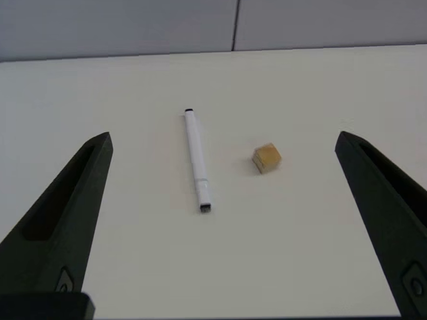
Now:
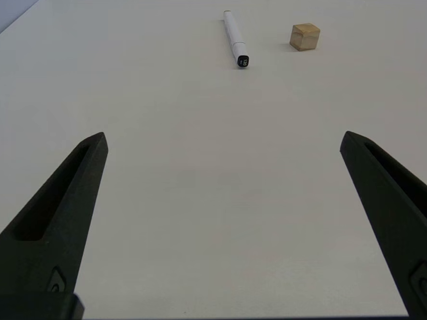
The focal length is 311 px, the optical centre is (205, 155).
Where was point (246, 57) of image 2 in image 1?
[208, 205]
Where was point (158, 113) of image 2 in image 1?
[130, 299]
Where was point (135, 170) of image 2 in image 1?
out of view
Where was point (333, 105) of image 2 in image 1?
[288, 270]
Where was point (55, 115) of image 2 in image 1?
hidden
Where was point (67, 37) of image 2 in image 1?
[24, 163]
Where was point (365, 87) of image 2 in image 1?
[319, 235]
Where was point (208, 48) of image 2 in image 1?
[172, 176]
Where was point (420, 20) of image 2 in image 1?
[383, 102]
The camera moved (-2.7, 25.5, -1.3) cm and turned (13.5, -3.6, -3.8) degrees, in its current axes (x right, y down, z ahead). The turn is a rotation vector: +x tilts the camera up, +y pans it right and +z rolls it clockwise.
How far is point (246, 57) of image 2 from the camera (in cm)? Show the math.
In image 1: (208, 205)
Lens distortion: small
Without the rotation = (208, 205) rotated by (-13.5, 3.6, 3.8) degrees = (222, 286)
Shift in y = 286 - 57 = 229 px
Pixels from centre = 286 - 155 = 131 px
Depth = (focal length × move down - pixels from centre × move ahead) / shift = (311 × 25.5 - 131 × (-1.3)) / 229 = (7930.5 - (-170.3)) / 229 = 8100.8 / 229 = 35.4 cm
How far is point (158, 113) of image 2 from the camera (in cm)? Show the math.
In image 1: (130, 299)
Lens distortion: small
Without the rotation = (130, 299) rotated by (-13.5, 3.6, 3.8) degrees = (127, 392)
Shift in y = 392 - 113 = 279 px
Pixels from centre = 392 - 155 = 237 px
Depth = (focal length × move down - pixels from centre × move ahead) / shift = (311 × 25.5 - 237 × (-1.3)) / 279 = (7930.5 - (-308.1)) / 279 = 8238.6 / 279 = 29.5 cm
